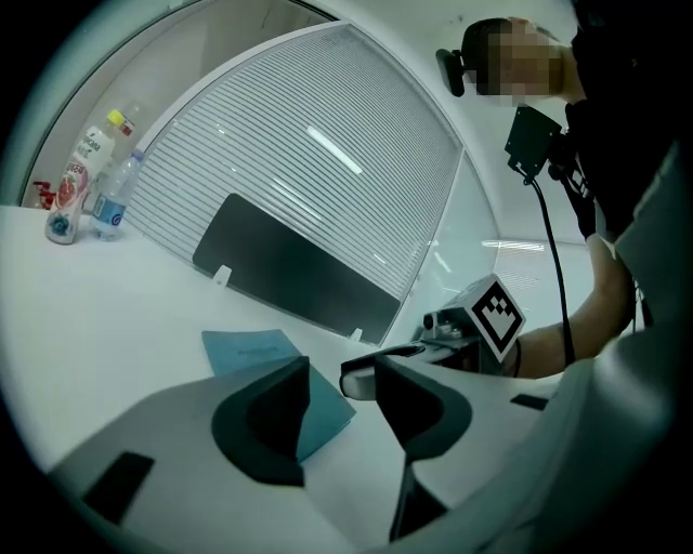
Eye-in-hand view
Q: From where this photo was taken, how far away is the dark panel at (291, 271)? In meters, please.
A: 0.490 meters
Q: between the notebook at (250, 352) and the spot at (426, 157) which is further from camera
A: the spot at (426, 157)
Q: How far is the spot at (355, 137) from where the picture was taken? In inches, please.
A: 22.1 inches
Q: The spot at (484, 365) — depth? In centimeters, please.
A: 10.0 centimeters
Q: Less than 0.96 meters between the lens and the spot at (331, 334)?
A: yes
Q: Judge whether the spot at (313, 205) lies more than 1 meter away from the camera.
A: no
